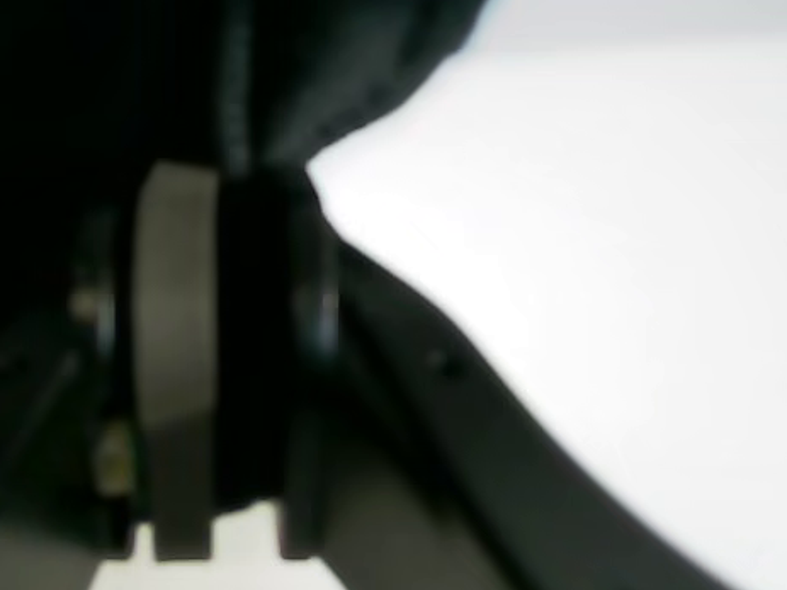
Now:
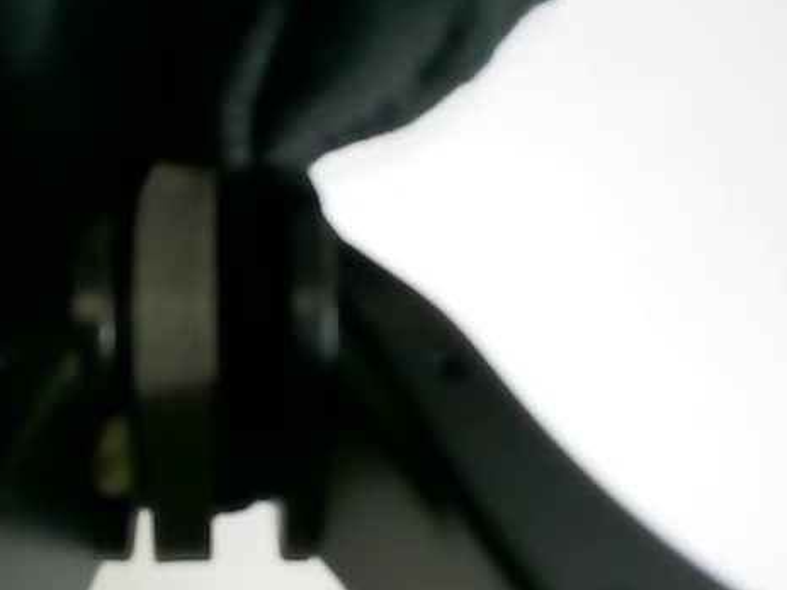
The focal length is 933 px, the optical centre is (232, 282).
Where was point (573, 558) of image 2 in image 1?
on the gripper
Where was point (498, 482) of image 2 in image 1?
on the gripper
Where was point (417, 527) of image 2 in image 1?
on the gripper
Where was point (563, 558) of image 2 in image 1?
on the gripper
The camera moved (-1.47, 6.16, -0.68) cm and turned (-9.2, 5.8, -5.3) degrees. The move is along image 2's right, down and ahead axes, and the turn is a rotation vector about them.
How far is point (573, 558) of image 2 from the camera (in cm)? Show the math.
In image 1: it moves with the camera, so can't triangulate
Depth ≈ 6.2 cm
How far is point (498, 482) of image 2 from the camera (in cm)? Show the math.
In image 1: it moves with the camera, so can't triangulate
Depth ≈ 6.9 cm
